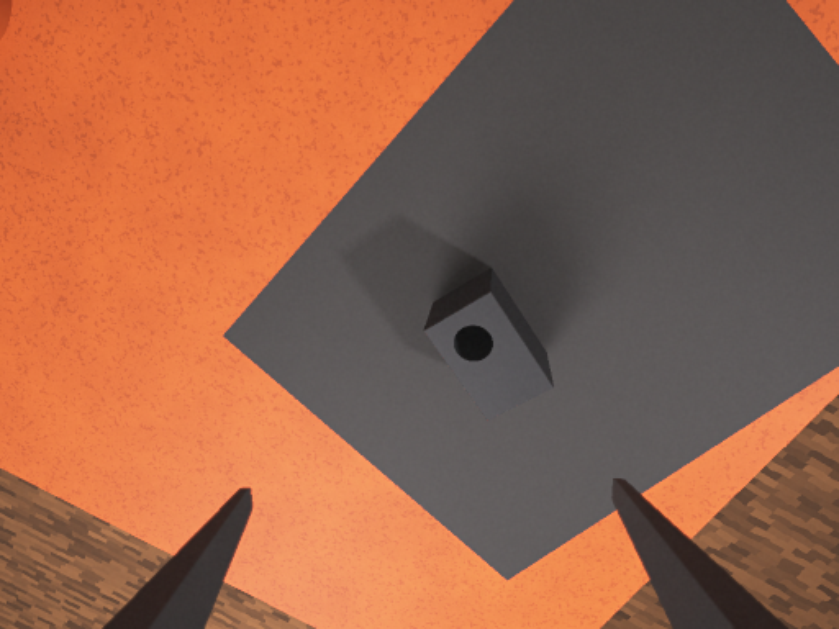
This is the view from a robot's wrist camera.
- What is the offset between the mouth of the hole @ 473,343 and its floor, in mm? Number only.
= 39
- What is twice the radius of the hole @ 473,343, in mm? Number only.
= 21
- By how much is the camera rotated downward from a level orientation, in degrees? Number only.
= 68
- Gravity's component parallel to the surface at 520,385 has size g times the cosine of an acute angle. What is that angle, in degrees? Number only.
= 90
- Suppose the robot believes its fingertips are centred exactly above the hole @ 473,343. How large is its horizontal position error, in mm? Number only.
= 32
